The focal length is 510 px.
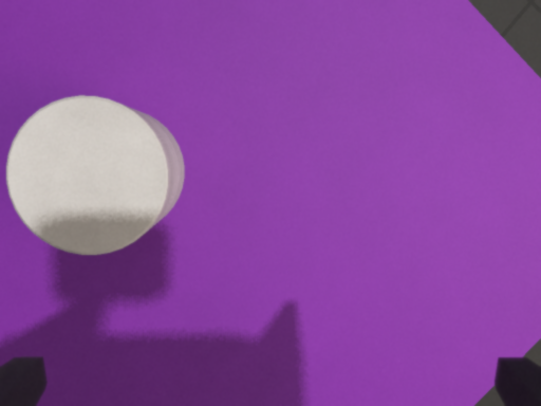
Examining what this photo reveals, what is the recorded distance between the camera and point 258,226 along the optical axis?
0.227 m

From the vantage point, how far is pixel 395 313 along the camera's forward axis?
0.771 feet

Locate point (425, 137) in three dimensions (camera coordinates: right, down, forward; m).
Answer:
(0.069, -0.029, 0.228)

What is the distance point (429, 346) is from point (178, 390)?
118mm

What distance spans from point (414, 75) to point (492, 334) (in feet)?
0.411

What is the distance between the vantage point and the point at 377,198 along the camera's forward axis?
0.229 metres

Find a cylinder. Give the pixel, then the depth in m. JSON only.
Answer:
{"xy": [93, 173], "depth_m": 0.170}

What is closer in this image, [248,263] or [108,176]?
[108,176]

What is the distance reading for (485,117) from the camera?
0.228 metres

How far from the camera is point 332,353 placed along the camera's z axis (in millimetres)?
235

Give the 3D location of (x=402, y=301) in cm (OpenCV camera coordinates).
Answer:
(6.0, 4.5, 23.5)

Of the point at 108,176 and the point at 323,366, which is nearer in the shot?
the point at 108,176

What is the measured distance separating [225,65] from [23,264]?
124 millimetres

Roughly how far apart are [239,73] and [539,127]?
5.39 inches

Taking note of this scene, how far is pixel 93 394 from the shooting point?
0.231m

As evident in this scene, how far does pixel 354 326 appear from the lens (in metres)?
0.235

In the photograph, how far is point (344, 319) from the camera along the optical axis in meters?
0.234
